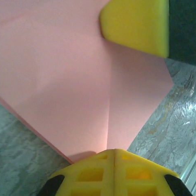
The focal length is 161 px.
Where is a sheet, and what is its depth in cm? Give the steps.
Location: (80, 81)
Endpoints: (17, 116), (98, 20)
Size in the image = √((98 − 17)² + (116 − 20)²) = 126 px
Physical size ≈ 6.2 cm
Depth = focal length × physical size ÷ size in the image = 161 × 6.2 ÷ 126 = 7.9 cm
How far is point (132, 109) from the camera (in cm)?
11.3
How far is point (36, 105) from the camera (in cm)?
7.2
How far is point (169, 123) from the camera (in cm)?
14.4
